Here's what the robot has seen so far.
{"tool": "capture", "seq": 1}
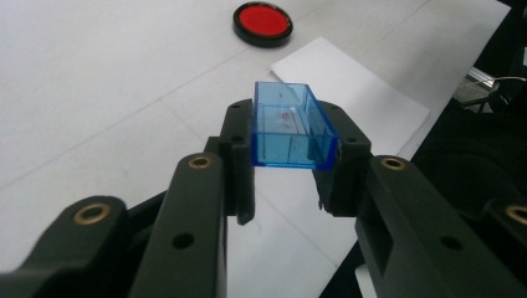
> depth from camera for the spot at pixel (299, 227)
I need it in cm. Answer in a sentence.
The spot at pixel (299, 227) sits 20.0 centimetres from the camera.
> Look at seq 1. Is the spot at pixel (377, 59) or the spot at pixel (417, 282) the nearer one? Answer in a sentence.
The spot at pixel (377, 59) and the spot at pixel (417, 282) differ in depth, and the closer of them is the spot at pixel (417, 282).
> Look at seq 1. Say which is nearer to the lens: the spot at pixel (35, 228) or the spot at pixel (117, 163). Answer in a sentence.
Between the spot at pixel (117, 163) and the spot at pixel (35, 228), the nearer to the camera turns out to be the spot at pixel (35, 228).
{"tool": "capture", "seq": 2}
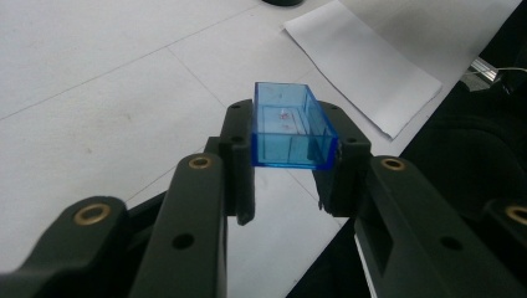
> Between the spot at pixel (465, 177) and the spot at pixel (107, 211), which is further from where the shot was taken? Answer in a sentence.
Of the spot at pixel (107, 211) and the spot at pixel (465, 177), the one sitting further away is the spot at pixel (465, 177).
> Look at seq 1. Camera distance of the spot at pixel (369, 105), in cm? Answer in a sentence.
The spot at pixel (369, 105) is at a depth of 27.8 centimetres.
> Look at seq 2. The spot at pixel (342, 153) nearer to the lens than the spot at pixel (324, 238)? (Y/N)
Y
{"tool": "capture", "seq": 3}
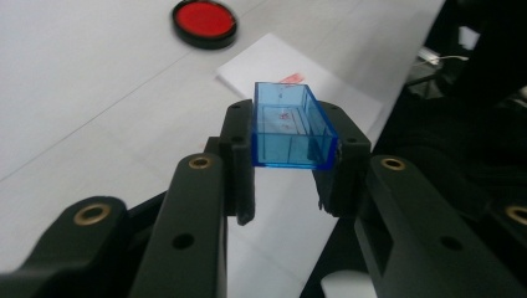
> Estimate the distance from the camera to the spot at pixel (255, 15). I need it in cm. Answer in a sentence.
The range from the camera to the spot at pixel (255, 15) is 32.0 centimetres.
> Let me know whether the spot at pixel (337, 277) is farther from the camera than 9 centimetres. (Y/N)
Y
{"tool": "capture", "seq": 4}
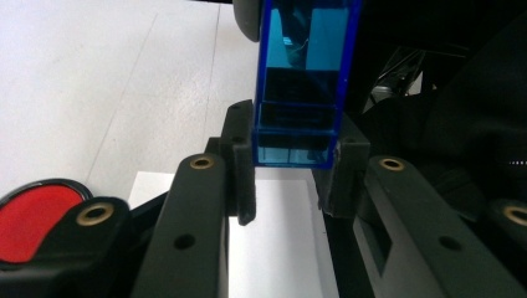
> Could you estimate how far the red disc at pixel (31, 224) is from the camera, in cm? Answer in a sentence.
Relative to the camera, the red disc at pixel (31, 224) sits at a depth of 18.5 centimetres.
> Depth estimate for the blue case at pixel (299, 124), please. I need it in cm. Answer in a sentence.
Looking through the camera, the blue case at pixel (299, 124) is about 8.9 centimetres away.
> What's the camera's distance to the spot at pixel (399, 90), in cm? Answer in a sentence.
In camera coordinates, the spot at pixel (399, 90) has a depth of 93.5 centimetres.
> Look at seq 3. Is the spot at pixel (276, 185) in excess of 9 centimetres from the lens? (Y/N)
Y
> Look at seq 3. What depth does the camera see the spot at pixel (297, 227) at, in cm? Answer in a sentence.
The spot at pixel (297, 227) lies at roughly 20.1 centimetres from the camera.
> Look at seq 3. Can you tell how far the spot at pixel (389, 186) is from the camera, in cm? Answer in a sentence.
The spot at pixel (389, 186) is at a depth of 6.8 centimetres.
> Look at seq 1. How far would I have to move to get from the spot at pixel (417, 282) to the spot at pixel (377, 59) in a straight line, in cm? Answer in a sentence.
The direct distance between the spot at pixel (417, 282) and the spot at pixel (377, 59) works out to 32.0 centimetres.
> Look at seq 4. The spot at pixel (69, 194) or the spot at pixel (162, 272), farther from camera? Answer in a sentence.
In terms of distance to the camera, between the spot at pixel (69, 194) and the spot at pixel (162, 272) the larger belongs to the spot at pixel (69, 194).
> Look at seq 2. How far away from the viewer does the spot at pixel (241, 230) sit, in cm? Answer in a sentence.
The estimated depth of the spot at pixel (241, 230) from the camera is 17.2 centimetres.
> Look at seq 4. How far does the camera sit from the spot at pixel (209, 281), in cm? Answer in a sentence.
Seen from the camera, the spot at pixel (209, 281) lies at a depth of 4.6 centimetres.
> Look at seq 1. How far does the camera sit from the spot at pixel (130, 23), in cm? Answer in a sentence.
The spot at pixel (130, 23) sits 28.4 centimetres from the camera.
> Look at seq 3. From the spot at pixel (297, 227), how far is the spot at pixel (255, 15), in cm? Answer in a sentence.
The spot at pixel (297, 227) and the spot at pixel (255, 15) sit about 25.1 centimetres from each other.
